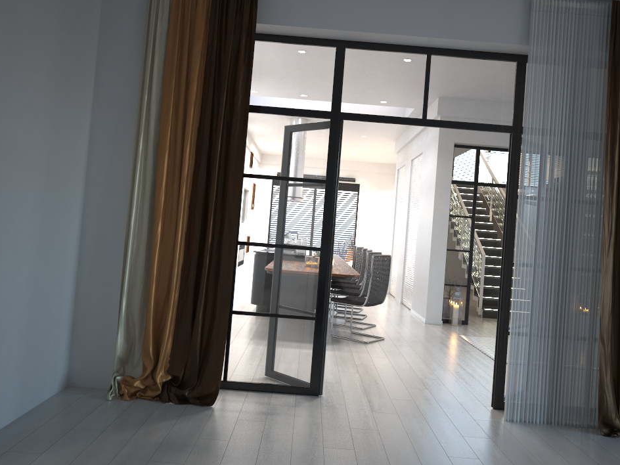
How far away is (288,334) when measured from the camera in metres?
4.41

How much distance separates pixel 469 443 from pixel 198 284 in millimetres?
2059

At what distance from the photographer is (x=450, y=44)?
431cm

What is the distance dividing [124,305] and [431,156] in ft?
20.2

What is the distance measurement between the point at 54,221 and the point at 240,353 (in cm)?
162

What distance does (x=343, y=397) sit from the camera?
4.44 meters

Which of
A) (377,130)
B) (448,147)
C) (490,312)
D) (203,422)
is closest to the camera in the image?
(203,422)

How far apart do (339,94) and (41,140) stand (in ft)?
6.90

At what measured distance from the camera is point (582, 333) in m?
4.15

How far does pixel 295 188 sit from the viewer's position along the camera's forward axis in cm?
441

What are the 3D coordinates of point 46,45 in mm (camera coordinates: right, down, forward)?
(-1554, -1105, 3427)

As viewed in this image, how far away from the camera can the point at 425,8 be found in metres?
4.19

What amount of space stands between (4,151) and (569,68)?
12.2ft

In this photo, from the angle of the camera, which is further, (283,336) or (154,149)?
(283,336)

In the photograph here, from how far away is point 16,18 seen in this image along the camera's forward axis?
3066 millimetres

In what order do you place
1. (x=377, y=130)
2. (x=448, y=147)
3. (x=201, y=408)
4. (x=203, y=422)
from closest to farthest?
(x=203, y=422)
(x=201, y=408)
(x=448, y=147)
(x=377, y=130)

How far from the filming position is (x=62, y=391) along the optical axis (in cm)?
407

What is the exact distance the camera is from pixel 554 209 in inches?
163

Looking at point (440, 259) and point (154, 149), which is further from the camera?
point (440, 259)

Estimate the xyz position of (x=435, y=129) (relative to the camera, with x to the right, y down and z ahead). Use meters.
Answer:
(1.93, -1.58, 8.84)

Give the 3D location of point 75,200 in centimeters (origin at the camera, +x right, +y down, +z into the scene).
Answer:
(-162, -22, 404)

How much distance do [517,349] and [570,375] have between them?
1.34ft
